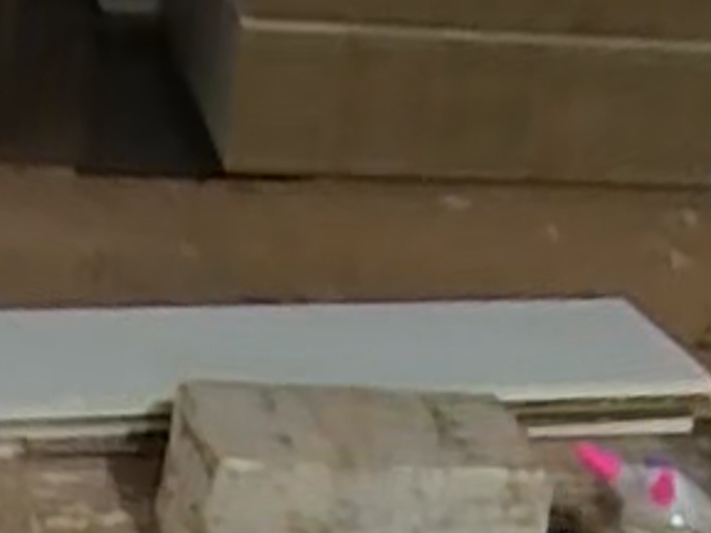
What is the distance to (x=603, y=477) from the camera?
110.3cm

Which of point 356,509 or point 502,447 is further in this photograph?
point 502,447

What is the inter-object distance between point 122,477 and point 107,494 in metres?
0.057

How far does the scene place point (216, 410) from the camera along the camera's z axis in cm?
101.6

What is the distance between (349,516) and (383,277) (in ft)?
1.661

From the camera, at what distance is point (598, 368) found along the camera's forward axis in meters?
1.224

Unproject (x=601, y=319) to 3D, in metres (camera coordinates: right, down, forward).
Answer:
(0.188, 0.042, 1.309)

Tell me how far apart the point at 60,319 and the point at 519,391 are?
1.103 feet

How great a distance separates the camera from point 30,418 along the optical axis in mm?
1078

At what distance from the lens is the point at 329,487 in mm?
957

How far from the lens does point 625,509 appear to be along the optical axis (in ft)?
3.480

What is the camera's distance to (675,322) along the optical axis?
1.487 meters

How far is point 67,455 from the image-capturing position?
1.096 meters

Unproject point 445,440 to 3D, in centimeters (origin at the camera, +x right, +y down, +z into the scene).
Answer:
(5.5, 11.0, 103.3)

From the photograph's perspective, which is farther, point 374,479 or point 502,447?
point 502,447

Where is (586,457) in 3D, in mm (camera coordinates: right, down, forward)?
(153, 130, 1123)

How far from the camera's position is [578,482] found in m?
1.128

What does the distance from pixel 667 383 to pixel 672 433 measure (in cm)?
6.7

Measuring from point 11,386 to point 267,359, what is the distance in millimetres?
212

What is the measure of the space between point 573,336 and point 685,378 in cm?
9.6
